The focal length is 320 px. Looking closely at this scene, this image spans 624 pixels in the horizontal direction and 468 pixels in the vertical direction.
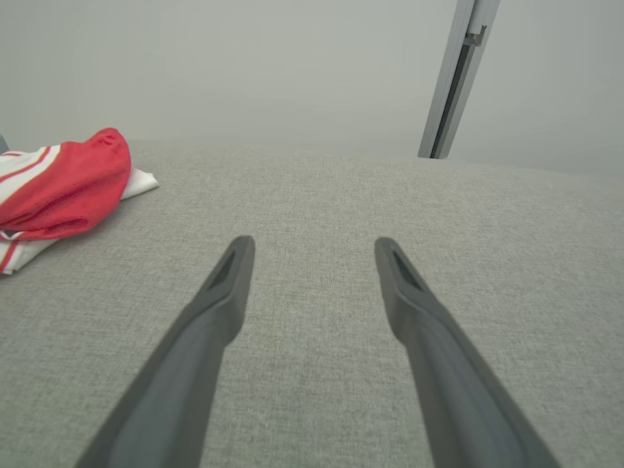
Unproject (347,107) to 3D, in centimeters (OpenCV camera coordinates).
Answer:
(7.3, -26.0, 64.7)

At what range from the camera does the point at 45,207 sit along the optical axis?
218mm

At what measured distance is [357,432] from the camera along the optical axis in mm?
144

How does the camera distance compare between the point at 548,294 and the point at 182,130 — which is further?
the point at 182,130

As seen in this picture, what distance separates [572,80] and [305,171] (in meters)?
0.620

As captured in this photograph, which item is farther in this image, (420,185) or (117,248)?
(420,185)

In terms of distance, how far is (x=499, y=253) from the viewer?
0.237 m

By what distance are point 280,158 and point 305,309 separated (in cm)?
22.3

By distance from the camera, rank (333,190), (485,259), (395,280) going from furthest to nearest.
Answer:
(333,190) > (485,259) > (395,280)

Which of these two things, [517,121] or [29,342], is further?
[517,121]

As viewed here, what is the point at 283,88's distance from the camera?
0.631 metres

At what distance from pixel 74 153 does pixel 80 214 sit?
0.082 m

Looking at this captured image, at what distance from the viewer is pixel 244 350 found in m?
0.174

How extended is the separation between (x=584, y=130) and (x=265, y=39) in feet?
2.261

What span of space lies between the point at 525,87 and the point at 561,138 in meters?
0.153

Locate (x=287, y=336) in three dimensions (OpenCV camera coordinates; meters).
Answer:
(-0.013, 0.057, 0.180)

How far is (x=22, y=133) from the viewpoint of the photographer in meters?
0.733

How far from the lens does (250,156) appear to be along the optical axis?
37.3 cm

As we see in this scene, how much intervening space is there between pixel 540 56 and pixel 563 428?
679 millimetres

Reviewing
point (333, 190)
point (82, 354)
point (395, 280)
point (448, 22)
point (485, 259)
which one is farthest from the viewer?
point (448, 22)

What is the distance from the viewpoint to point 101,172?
248mm

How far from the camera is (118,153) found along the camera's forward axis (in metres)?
0.275

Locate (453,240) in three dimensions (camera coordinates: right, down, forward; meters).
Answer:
(0.111, 0.005, 0.246)
